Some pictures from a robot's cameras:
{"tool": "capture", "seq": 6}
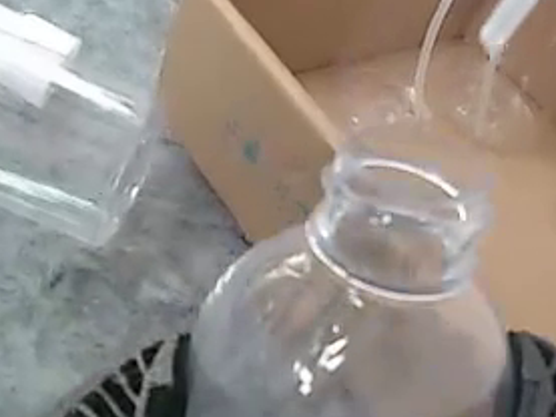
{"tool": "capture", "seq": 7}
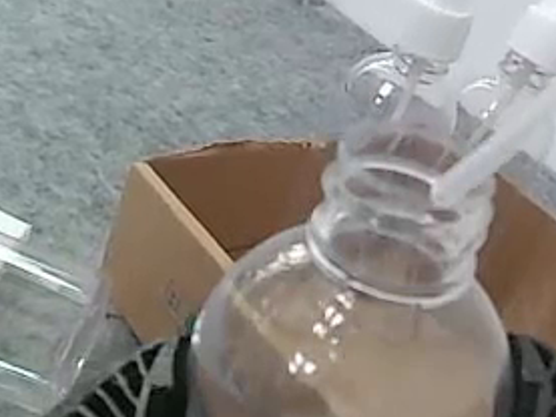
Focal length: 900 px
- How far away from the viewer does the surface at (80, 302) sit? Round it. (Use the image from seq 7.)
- Approximately 12 inches.
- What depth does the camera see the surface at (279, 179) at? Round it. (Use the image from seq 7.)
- Approximately 13 inches.
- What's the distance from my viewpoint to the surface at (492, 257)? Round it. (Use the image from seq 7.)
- Approximately 14 inches.
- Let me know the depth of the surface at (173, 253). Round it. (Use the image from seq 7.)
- Approximately 11 inches.
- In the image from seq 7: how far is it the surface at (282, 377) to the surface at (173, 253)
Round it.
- Approximately 6 inches.
